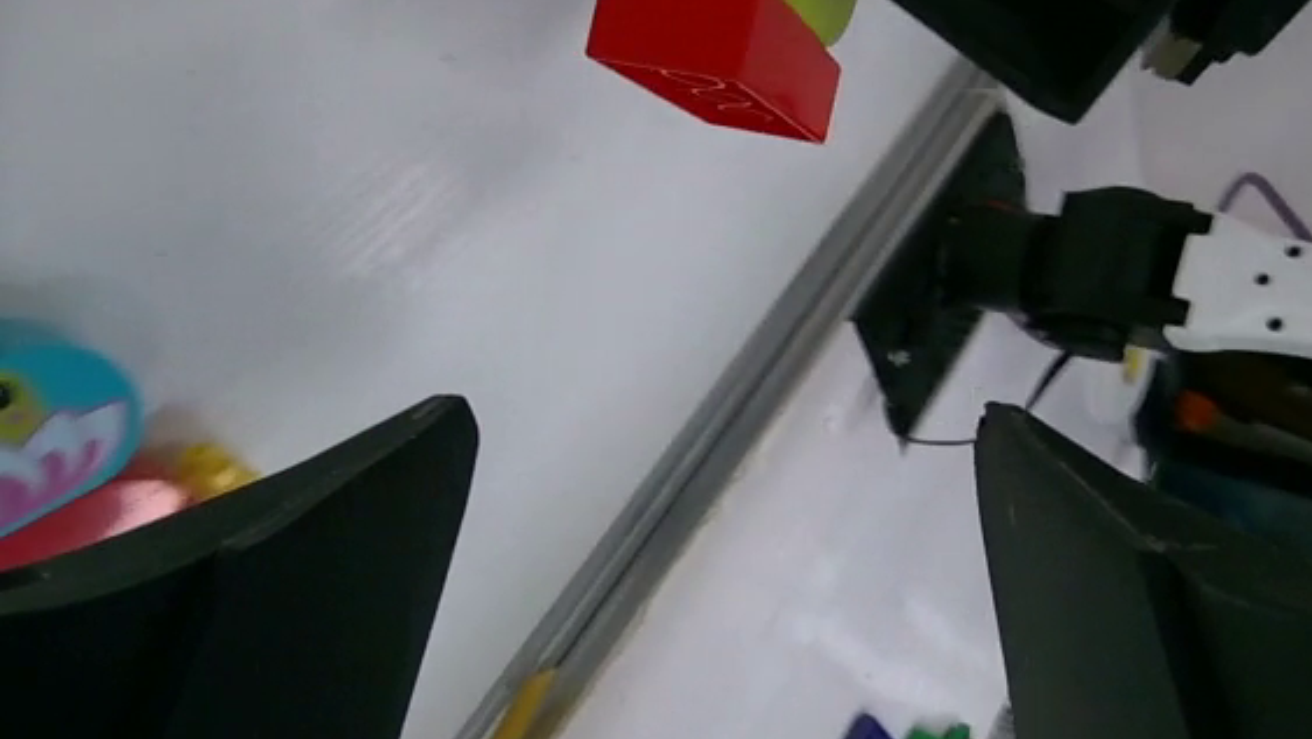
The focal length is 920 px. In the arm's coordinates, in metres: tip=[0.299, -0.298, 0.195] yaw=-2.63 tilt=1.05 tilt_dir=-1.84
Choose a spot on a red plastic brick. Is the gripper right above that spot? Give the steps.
Red plastic brick: pixel (707, 38)
Going straight down, the gripper lands at: (244, 288)
Offset right in the picture ≈ 0.020 m
Offset up in the picture ≈ 0.062 m
Picture right, in the arm's axes = (cos(yaw), sin(yaw)) = (cos(-2.63), sin(-2.63)) = (-0.872, -0.490)
Picture up, in the arm's axes = (-sin(yaw), cos(yaw)) = (0.490, -0.872)
Move = offset right · picture right + offset up · picture up = 0.020 · (-0.872, -0.490) + 0.062 · (0.490, -0.872) = (0.013, -0.064) m
New position = tip + move = (0.299, -0.298) + (0.013, -0.064) = (0.312, -0.362) m
Length of the move = √(0.013² + (-0.064)²) = 0.065 m
Lined up (within 0.02 m)? 0.065 ≥ 0.02, so no
